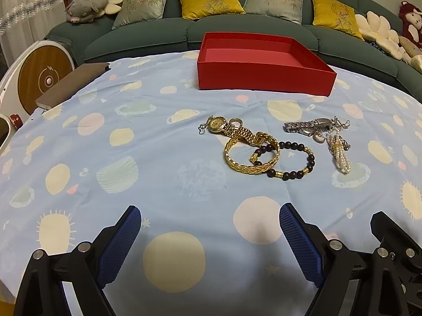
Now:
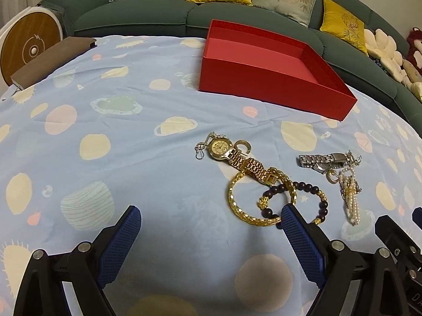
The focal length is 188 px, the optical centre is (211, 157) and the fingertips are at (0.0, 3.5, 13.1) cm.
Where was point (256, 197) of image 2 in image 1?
[248, 155]
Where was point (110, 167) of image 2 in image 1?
[134, 148]
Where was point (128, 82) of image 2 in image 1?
[142, 92]
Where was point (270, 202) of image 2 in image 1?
[260, 158]
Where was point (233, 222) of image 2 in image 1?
[230, 173]
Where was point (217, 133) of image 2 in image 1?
[215, 115]
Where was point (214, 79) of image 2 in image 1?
[210, 79]
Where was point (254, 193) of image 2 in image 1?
[247, 153]
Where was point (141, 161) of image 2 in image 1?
[158, 141]
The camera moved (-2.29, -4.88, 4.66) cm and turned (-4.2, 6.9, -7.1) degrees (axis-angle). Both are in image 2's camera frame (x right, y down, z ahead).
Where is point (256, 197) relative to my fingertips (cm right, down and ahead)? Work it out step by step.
In image 1: (248, 155)
Lens distortion: small
With the camera's turn undone = (248, 155) rotated by (4.2, -6.9, 7.1) degrees = (226, 144)
Shift in y = 144 - 197 = -53 px
Pixels from centre = 144 - 157 = -13 px
Depth = (focal length × move down - pixels from centre × move ahead) / shift = (188 × (-4.88) - (-13) × 4.66) / (-53) = (-917.44 - (-60.58)) / (-53) = -856.86 / (-53) = 16.2 cm
Right of the camera ≈ 4.0 cm
Down from the camera ≈ 3.6 cm
From the fingertips = (right, down, depth) - fingertips = (4.0, 3.6, 16.2) - (0.0, 3.5, 13.1) = (4.0, 0.1, 3.1) cm
Would the fingertips close on that exact spot? no
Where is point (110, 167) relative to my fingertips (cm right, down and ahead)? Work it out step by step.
In image 1: (134, 148)
Lens distortion: too large to triangulate
Depth ≈ 15.4 cm
Right of the camera ≈ -9.2 cm
Down from the camera ≈ 1.0 cm
From the fingertips = (right, down, depth) - fingertips = (-9.2, 1.0, 15.4) - (0.0, 3.5, 13.1) = (-9.2, -2.5, 2.3) cm
Would the fingertips close on that exact spot? no
